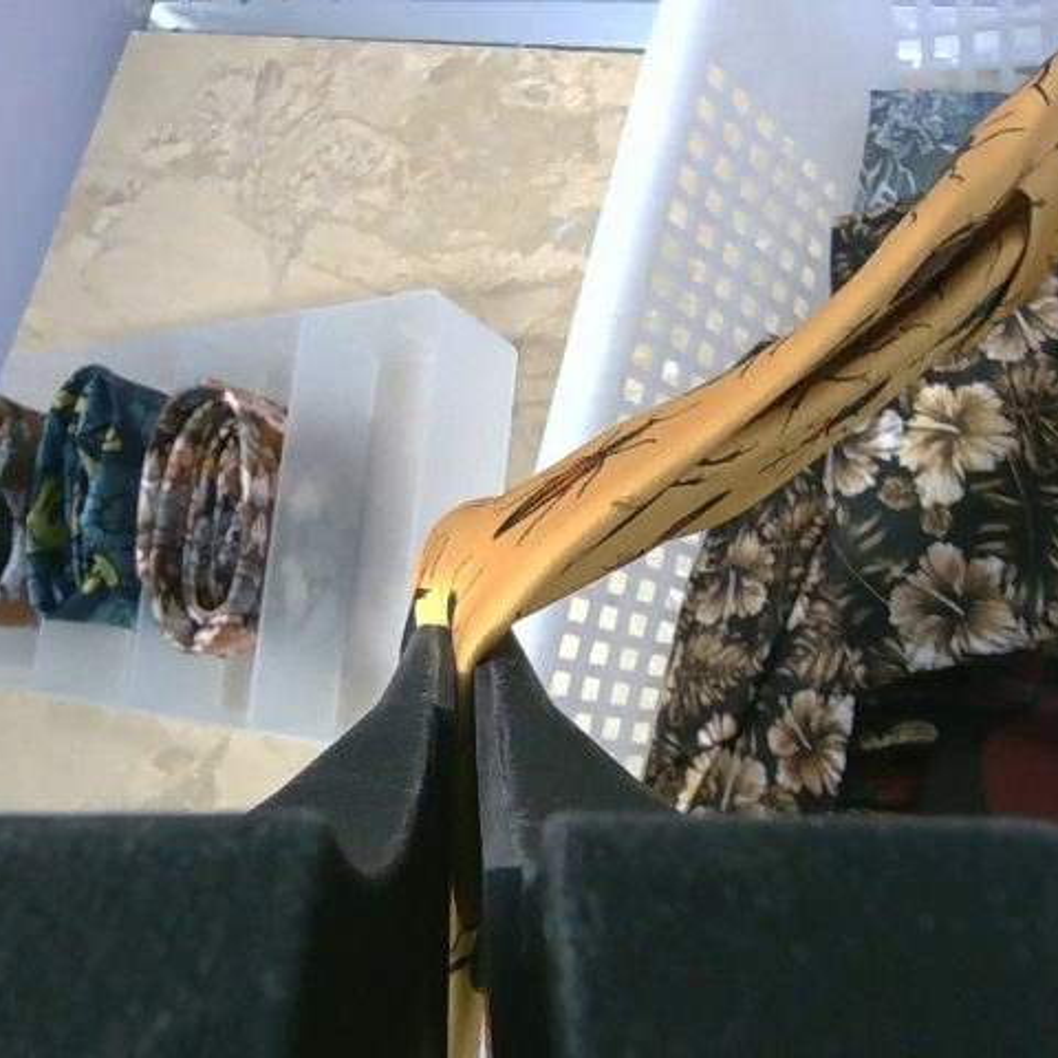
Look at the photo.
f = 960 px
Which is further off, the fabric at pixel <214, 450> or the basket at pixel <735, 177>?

The fabric.

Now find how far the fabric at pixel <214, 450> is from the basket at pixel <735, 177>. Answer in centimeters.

Roughly 23.5 cm.

